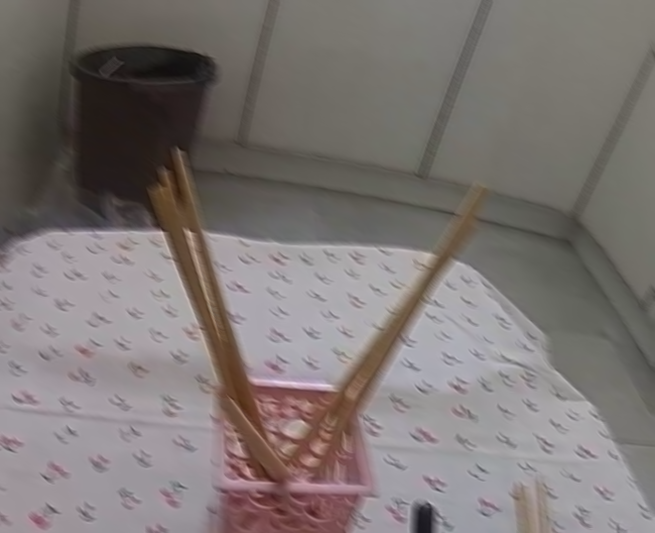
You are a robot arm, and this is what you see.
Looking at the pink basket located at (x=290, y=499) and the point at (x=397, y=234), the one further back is the point at (x=397, y=234).
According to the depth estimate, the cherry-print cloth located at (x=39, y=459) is 15 inches from the camera.
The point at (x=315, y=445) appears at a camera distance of 13 inches.
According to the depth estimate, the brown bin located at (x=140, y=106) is 38 inches from the camera.
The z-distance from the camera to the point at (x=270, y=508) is 11 inches.
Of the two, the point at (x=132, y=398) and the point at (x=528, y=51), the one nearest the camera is the point at (x=132, y=398).
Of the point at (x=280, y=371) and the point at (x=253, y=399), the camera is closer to the point at (x=253, y=399).
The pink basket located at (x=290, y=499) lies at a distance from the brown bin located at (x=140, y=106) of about 33 inches.
